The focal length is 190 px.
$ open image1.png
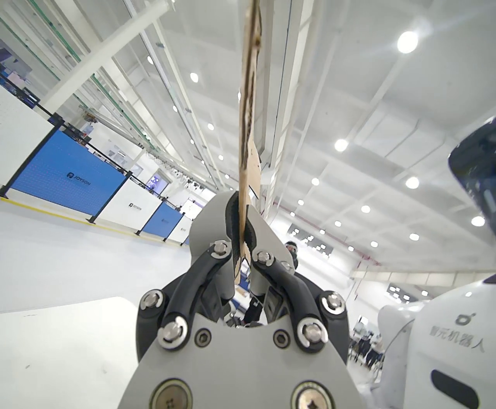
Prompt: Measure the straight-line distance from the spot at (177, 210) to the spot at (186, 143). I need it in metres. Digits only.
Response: 2.88

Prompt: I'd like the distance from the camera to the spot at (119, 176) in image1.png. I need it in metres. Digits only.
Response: 3.22

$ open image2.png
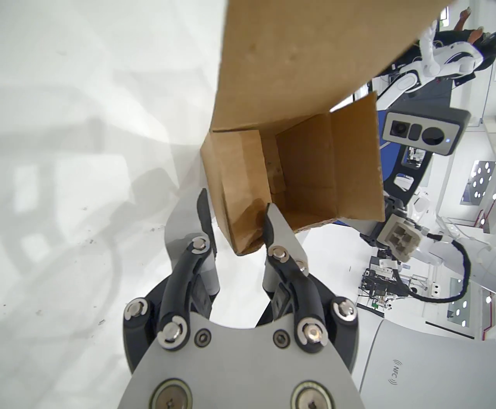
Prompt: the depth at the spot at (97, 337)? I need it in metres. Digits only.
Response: 0.13

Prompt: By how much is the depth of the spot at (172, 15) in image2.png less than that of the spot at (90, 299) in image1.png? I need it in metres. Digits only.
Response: 1.44

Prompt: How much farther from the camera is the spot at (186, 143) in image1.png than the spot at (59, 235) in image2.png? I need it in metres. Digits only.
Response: 6.68

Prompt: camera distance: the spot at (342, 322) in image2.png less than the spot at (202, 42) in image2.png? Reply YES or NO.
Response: YES.

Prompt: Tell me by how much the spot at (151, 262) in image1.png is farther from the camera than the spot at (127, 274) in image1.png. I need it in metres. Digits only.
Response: 0.97

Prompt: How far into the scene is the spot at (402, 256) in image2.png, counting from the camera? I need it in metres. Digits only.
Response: 0.13

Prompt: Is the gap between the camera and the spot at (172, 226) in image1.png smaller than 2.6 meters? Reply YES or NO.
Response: NO.

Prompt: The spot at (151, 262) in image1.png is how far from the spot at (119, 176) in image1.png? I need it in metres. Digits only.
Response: 1.65

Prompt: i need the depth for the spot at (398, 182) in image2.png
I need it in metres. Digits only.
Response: 0.23

